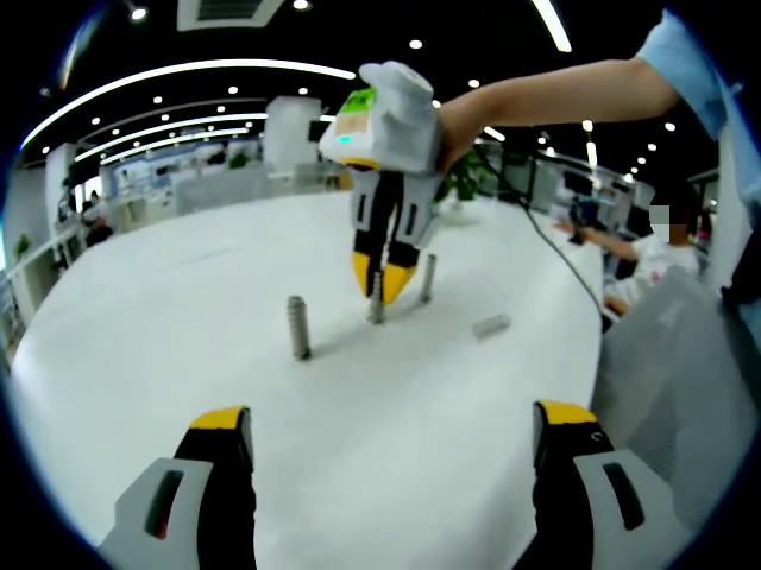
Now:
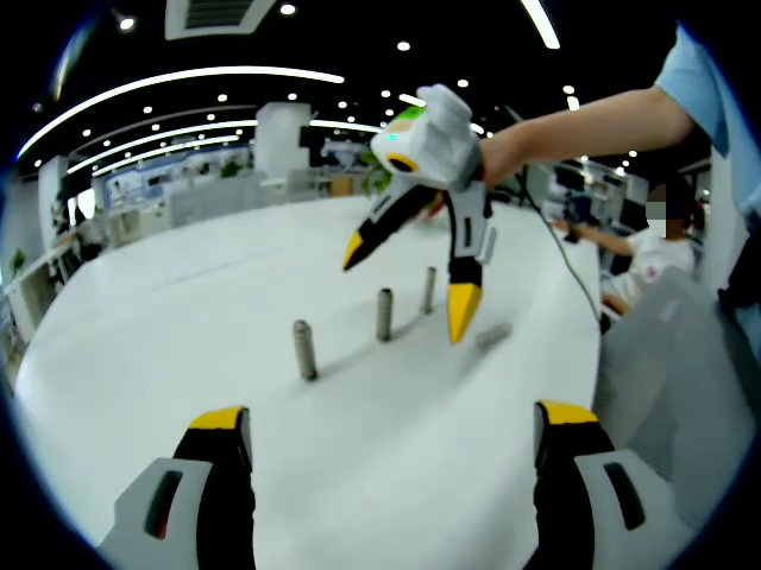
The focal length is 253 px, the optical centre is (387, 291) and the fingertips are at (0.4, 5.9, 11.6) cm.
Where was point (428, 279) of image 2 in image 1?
[428, 267]
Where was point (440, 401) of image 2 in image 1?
[434, 388]
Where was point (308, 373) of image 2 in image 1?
[301, 351]
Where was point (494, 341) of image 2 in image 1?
[491, 331]
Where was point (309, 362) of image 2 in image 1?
[303, 340]
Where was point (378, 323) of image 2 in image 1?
[373, 307]
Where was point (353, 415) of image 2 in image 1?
[345, 395]
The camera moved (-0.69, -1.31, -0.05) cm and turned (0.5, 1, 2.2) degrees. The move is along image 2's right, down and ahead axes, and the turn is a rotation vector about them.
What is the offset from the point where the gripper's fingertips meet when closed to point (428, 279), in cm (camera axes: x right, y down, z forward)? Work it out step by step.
Same point in image 1: (428, 267)
Lens distortion: small
Corrected for the turn = (428, 267) rotated by (-0.5, -1, -2.2) degrees = (423, 268)
Disparity in y = 268 - 279 = -11 px
Pixels from centre = 268 - 291 = -23 px
Depth = (focal length * move down - pixels from centre * move ahead) / disparity = (253 * (-1.31) - (-23) * (-0.05)) / (-11) = (-331.43 - 1.15) / (-11) = -332.58 / (-11) = 30.2 cm
Right of the camera = (x - centre x) * depth / focal length = (428 - 387) * 30.2 / 253 = 4.9 cm
Down from the camera = (y - centre y) * depth / focal length = (279 - 291) * 30.2 / 253 = -1.4 cm
From the fingertips = (right, down, depth) - fingertips = (4.9, -1.4, 30.2) - (0.4, 5.9, 11.6) = (4.5, -7.3, 18.6) cm
Would the fingertips close on that exact spot? no
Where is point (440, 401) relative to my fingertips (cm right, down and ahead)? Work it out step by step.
Same point in image 1: (434, 388)
Lens distortion: too large to triangulate
Estimated depth: about 19.1 cm
Right of the camera: about 4.4 cm
Down from the camera: about 9.2 cm
From the fingertips = (right, down, depth) - fingertips = (4.4, 9.2, 19.1) - (0.4, 5.9, 11.6) = (4.0, 3.3, 7.5) cm
Would the fingertips close on that exact spot? no
